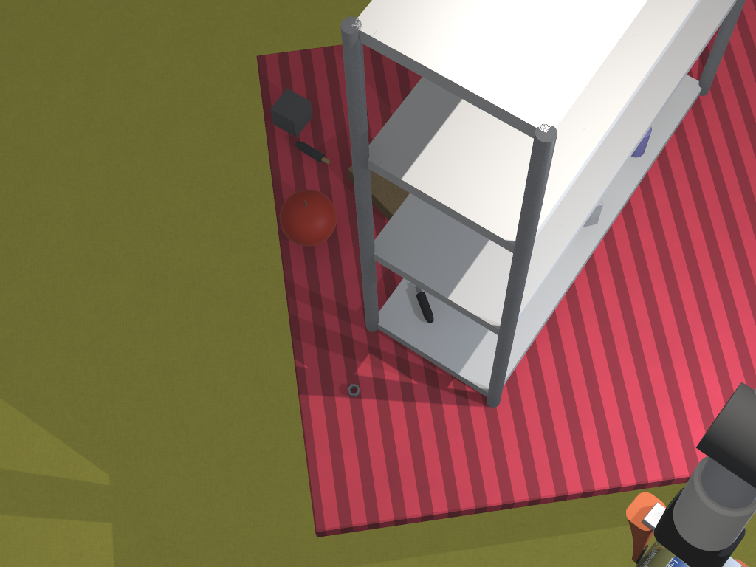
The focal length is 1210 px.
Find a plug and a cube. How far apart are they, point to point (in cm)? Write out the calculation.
Plug: pixel (424, 305), depth ≈ 140.4 cm
Cube: pixel (291, 112), depth ≈ 150.4 cm
Gap in the image plane ≈ 28.6 cm
Depth gap = 150.4 - 140.4 = 10.0 cm
Distance = sqrt(gap in the image plane^2 + depth gap^2) = sqrt(28.6^2 + 10.0^2) = 30.3 cm
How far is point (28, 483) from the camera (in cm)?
213.6
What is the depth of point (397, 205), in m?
1.46
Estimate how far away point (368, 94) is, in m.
1.55
